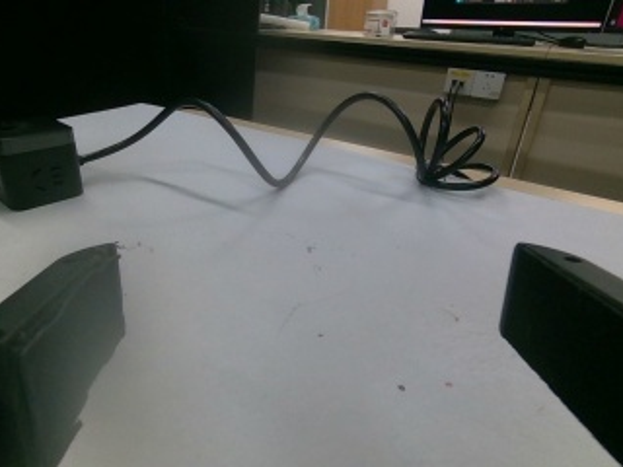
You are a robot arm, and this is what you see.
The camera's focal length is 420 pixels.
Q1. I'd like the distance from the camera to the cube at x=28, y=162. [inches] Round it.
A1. 12 in

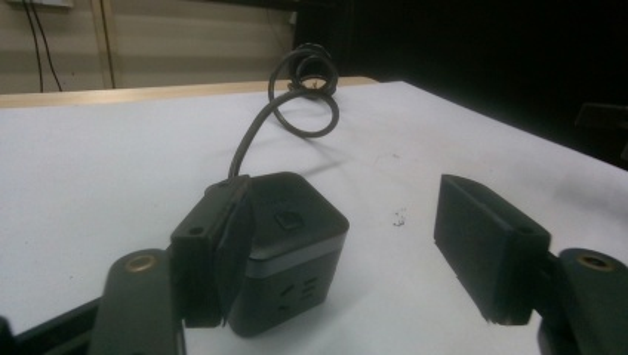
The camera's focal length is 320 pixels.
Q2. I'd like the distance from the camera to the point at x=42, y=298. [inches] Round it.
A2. 6 in

